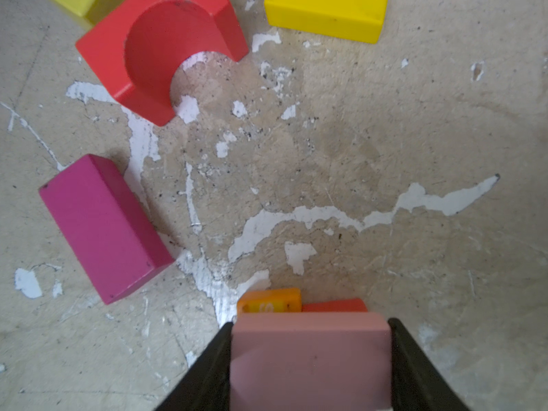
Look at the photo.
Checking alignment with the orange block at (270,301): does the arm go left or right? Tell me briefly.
Easy: left.
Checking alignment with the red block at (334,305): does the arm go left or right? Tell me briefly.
Easy: right.
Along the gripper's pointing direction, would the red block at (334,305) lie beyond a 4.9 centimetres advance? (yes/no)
No
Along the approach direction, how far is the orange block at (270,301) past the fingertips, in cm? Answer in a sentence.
The orange block at (270,301) is 1.2 centimetres ahead.
